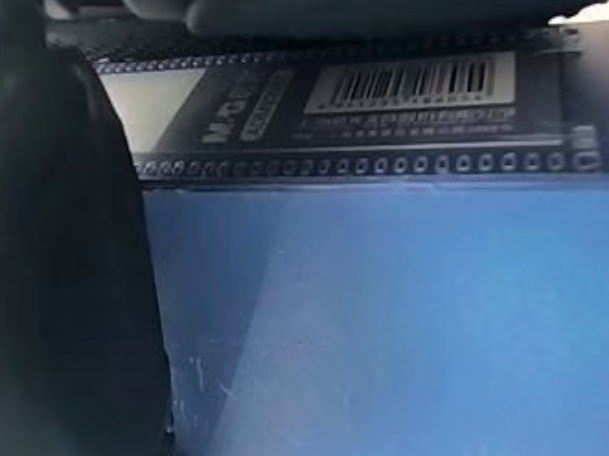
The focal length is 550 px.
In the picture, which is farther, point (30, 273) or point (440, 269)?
point (440, 269)

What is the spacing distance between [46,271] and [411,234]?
0.04 metres

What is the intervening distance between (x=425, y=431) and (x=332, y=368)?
1.7 centimetres

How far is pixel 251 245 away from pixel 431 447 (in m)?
0.04

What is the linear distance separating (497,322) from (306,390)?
0.100 ft

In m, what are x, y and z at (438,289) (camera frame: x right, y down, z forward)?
(0.017, 0.008, 0.071)

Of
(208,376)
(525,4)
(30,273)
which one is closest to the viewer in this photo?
(30,273)

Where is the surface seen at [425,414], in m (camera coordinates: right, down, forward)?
(0.018, 0.028, 0.082)

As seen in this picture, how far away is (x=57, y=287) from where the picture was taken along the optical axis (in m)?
0.04

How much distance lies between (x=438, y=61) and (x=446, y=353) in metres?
0.04

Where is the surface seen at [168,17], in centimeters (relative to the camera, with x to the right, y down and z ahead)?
(-1.6, -2.4, 6.4)

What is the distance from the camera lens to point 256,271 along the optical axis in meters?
0.07

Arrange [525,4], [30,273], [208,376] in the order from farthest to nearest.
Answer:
1. [208,376]
2. [525,4]
3. [30,273]

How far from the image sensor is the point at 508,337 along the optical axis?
0.07 metres

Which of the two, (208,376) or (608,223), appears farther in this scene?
(208,376)

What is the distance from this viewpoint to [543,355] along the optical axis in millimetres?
73

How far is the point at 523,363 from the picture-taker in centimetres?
7.4

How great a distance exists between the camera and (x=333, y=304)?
0.249 ft

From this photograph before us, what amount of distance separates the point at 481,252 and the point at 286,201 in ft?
0.08

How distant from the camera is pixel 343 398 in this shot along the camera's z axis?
84 mm

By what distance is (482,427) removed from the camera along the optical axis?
0.08 m

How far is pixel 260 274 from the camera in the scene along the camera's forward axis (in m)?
0.07

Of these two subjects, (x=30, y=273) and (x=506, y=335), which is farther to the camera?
(x=506, y=335)
